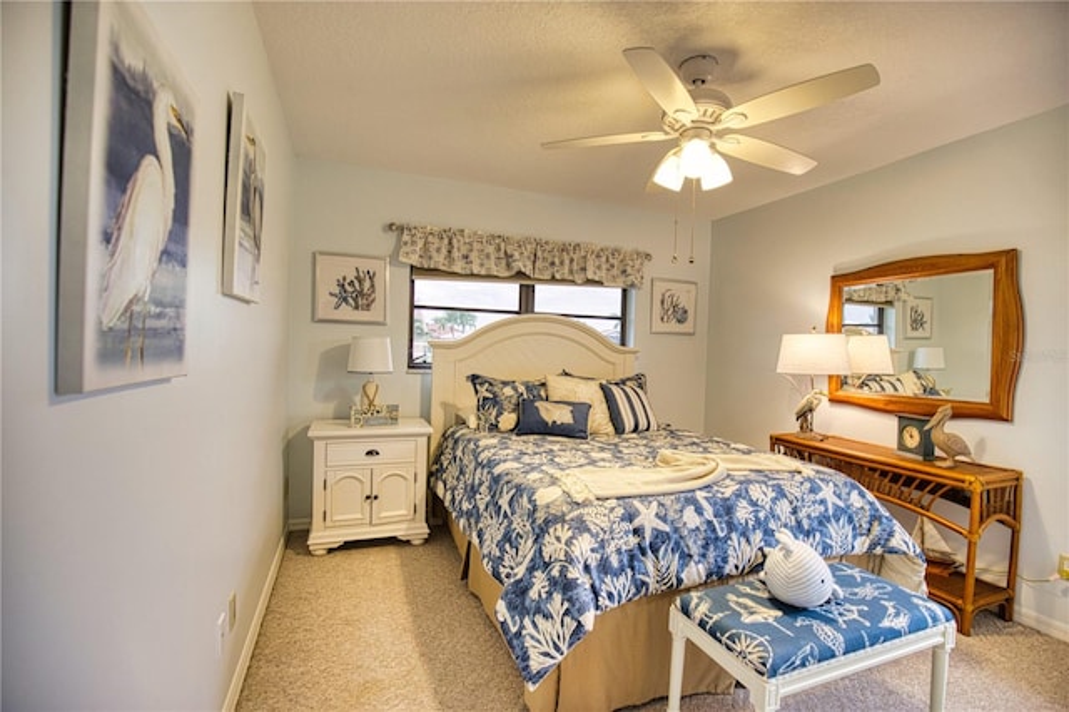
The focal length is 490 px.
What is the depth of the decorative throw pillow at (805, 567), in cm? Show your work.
Edge pixels: (777, 534), (840, 596)
True size ≈ 27.1 cm
Size in the image = √((840 - 777)² + (596 - 534)²) = 88 px
Distance = focal length × true size / size in the image = 490 × 27.1 / 88 = 150.9 cm
